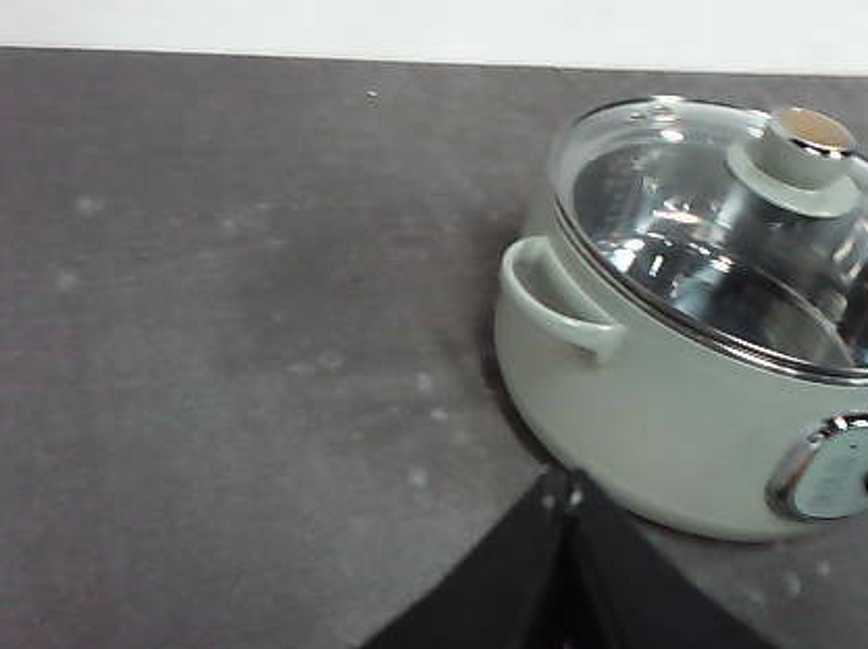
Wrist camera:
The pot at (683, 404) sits 296mm from the gripper's fingertips.
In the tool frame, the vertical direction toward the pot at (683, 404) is down.
